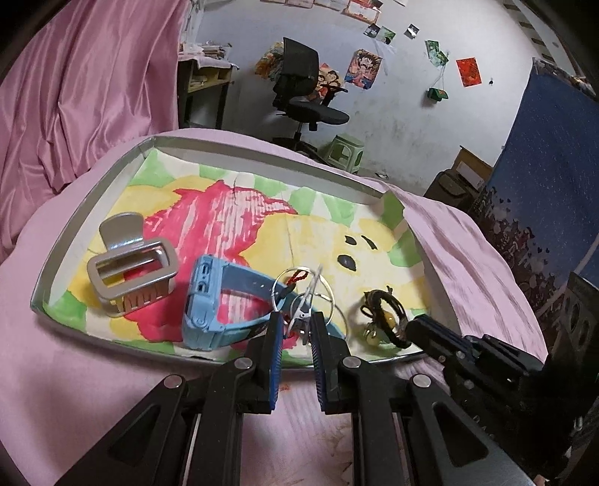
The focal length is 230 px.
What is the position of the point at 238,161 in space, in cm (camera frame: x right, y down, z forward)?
(-7.3, -12.6, 26.8)

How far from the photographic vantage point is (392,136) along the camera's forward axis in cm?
182.2

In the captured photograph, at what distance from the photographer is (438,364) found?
6.85 inches

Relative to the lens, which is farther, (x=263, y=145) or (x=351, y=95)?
(x=351, y=95)

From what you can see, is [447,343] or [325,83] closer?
[447,343]

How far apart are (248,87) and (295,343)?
195.4cm

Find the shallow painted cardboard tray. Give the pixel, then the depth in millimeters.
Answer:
(237, 151), 263 millimeters

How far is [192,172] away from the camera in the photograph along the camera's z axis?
0.239 metres

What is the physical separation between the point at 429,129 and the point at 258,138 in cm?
167.2

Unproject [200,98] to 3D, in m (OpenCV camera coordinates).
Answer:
(-0.766, -1.311, 1.400)

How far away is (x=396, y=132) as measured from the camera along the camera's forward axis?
5.881 ft

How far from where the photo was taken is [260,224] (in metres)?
0.217

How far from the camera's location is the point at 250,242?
0.650 feet

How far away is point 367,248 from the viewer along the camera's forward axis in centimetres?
26.1

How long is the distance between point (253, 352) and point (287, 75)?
5.126 ft

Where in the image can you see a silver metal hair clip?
(307, 310)

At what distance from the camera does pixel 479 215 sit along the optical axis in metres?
0.992

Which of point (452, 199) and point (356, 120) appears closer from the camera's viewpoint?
point (452, 199)

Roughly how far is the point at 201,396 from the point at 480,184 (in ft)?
5.226
